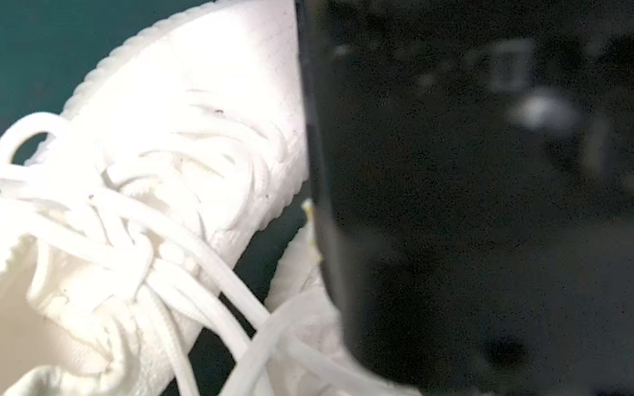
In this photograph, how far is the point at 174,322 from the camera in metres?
0.132

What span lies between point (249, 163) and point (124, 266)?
52 mm

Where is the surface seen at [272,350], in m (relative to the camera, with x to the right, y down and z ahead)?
(-0.013, 0.039, 0.126)

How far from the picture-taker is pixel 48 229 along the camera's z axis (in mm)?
118

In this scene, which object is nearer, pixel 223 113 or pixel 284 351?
pixel 284 351

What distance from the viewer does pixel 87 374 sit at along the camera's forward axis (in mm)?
109

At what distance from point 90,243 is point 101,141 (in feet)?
0.121

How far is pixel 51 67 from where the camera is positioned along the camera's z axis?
185mm

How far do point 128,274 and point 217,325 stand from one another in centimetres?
3.0

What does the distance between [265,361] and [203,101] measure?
0.081 meters

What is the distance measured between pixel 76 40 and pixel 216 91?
0.304 ft

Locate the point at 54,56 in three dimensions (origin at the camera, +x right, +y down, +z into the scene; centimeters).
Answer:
(-11.6, -6.0, 18.7)

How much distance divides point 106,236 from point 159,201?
0.021 meters

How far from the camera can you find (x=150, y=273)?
127 mm

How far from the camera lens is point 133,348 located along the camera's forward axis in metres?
0.124

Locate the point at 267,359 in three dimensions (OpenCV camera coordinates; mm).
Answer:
(-15, 43, 133)

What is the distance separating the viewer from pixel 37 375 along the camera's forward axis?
9.1cm

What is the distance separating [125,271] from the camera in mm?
125

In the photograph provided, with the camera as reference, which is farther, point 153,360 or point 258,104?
point 258,104

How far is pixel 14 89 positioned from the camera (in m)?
0.173
